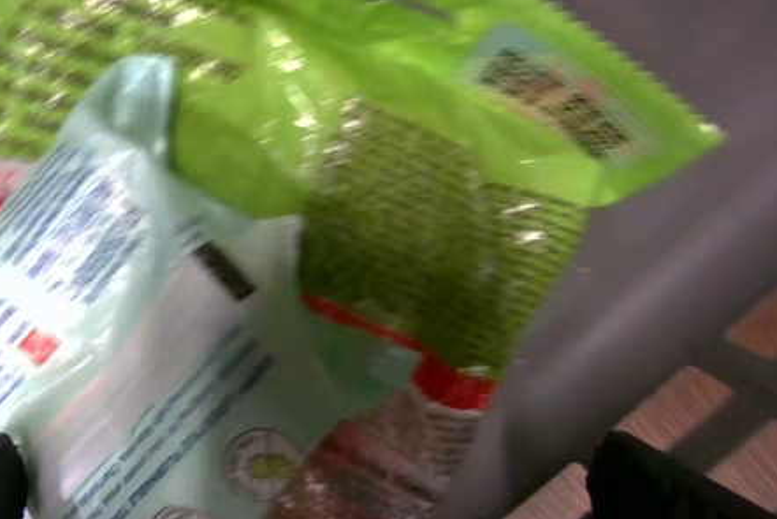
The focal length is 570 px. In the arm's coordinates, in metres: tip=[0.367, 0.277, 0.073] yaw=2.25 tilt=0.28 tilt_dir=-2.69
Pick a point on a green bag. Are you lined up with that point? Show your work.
Green bag: at (452, 173)
Going straight down, the gripper lands at: (293, 353)
Error right in the picture ≈ 0.027 m
Error up in the picture ≈ 0.048 m
Picture right, in the arm's axes = (cos(yaw), sin(yaw)) = (cos(2.25), sin(2.25)) = (-0.628, 0.778)
Picture up, in the arm's axes = (-sin(yaw), cos(yaw)) = (-0.778, -0.628)
Move = error right × picture right + error up × picture up = 0.027 × (-0.628, 0.778) + 0.048 × (-0.778, -0.628) = (-0.054, -0.009) m
Goal = tip + move = (0.367, 0.277) + (-0.054, -0.009) = (0.313, 0.268) m
Distance to move = √((-0.054)² + (-0.009)²) = 0.055 m
Lined up (within 0.02 m)? 0.055 ≥ 0.02, so no
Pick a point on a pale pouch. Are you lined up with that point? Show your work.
Pale pouch: at (99, 366)
Going straight down, the gripper lands at: (293, 353)
Error right in the picture ≈ -0.032 m
Error up in the picture ≈ 0.017 m, ignoring height (the point only appears below the landing spot because of the viewpoint)
Picture right, in the arm's axes = (cos(yaw), sin(yaw)) = (cos(2.25), sin(2.25)) = (-0.628, 0.778)
Picture up, in the arm's axes = (-sin(yaw), cos(yaw)) = (-0.778, -0.628)
Move = error right × picture right + error up × picture up = -0.032 × (-0.628, 0.778) + 0.017 × (-0.778, -0.628) = (0.007, -0.036) m
Goal = tip + move = (0.367, 0.277) + (0.007, -0.036) = (0.374, 0.241) m
Distance to move = √(0.007² + (-0.036)²) = 0.037 m
Lined up (within 0.02 m)? 0.037 ≥ 0.02, so no
